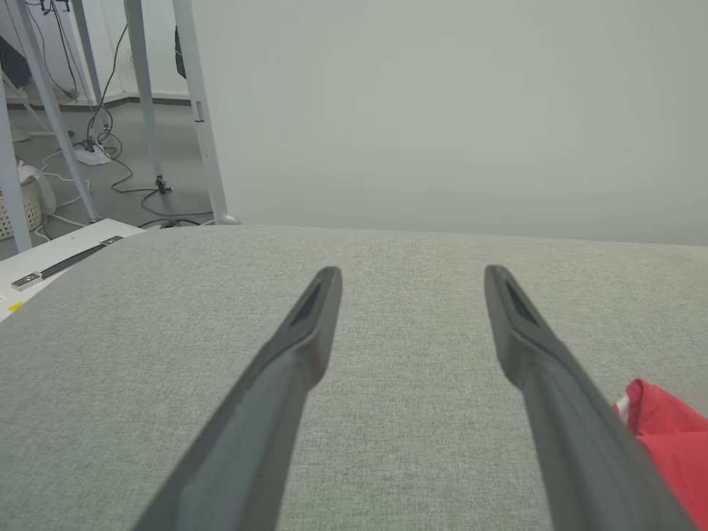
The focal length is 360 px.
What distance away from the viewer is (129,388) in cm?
24.4

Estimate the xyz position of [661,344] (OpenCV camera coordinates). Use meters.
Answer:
(0.246, 0.064, 0.259)

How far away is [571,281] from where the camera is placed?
1.092 ft

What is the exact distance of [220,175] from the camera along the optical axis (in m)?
0.547

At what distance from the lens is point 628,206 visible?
0.558 metres

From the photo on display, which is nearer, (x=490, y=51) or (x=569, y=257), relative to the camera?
(x=569, y=257)

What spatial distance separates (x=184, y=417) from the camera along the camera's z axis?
0.227 meters

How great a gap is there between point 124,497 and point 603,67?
658mm

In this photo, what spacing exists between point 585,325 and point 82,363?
0.377m

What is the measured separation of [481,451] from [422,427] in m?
0.036

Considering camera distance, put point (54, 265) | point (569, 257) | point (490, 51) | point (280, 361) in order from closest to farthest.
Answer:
point (280, 361)
point (569, 257)
point (490, 51)
point (54, 265)

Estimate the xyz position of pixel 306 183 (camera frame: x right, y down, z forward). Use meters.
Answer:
(-0.071, -0.125, 0.549)

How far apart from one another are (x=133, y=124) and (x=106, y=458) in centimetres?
235.2

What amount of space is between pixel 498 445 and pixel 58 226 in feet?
4.350

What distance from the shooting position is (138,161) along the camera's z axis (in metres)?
1.586

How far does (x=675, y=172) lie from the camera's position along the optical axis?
0.521 metres

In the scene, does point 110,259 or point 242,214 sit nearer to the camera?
point 110,259

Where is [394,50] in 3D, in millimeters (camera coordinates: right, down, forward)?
(52, -280, 452)

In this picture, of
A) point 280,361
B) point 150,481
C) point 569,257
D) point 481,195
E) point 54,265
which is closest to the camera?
point 280,361

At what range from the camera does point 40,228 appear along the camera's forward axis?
1095mm

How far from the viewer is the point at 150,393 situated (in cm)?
24.1

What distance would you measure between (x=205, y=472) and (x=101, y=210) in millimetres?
1387

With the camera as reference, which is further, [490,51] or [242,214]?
[242,214]
